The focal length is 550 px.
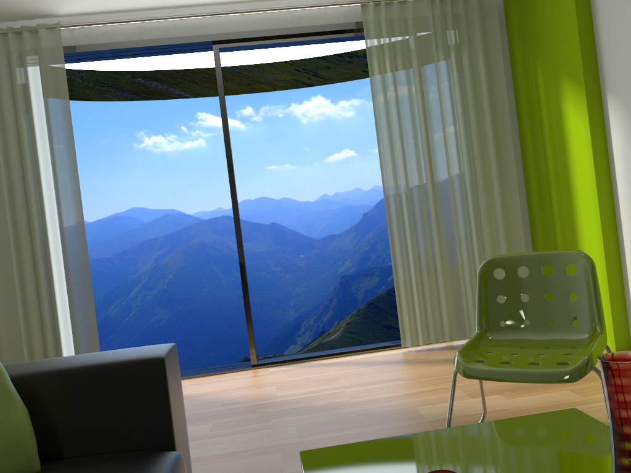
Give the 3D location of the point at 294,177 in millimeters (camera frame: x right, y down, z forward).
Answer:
(-388, -1105, 10261)

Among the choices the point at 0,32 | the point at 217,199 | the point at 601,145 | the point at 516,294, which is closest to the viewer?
the point at 516,294

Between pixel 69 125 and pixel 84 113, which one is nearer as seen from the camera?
pixel 69 125

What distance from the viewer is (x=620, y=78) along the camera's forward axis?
3160 mm

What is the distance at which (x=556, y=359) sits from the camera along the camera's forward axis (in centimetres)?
187

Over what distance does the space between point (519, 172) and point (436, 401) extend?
2167 millimetres

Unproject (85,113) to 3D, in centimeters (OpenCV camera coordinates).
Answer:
(-396, -212, 940)

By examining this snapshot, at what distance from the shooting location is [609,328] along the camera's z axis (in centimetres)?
338

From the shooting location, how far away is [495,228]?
4.10 m

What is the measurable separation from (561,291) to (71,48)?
3.58 m

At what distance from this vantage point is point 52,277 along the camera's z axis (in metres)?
3.77

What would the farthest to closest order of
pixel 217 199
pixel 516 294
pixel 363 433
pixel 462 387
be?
pixel 217 199
pixel 462 387
pixel 363 433
pixel 516 294

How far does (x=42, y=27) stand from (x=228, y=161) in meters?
1.55

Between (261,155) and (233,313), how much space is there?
2.99m

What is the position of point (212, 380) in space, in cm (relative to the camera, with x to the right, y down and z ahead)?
(-72, 101, 382)

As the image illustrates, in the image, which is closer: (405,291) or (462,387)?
(462,387)

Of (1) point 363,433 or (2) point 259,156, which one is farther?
(2) point 259,156

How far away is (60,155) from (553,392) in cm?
341

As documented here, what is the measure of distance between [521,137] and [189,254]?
23.1 ft

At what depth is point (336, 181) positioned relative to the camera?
10.2 metres

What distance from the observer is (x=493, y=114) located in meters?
4.07

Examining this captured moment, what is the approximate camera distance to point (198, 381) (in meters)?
3.85

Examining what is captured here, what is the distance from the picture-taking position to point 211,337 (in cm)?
1003
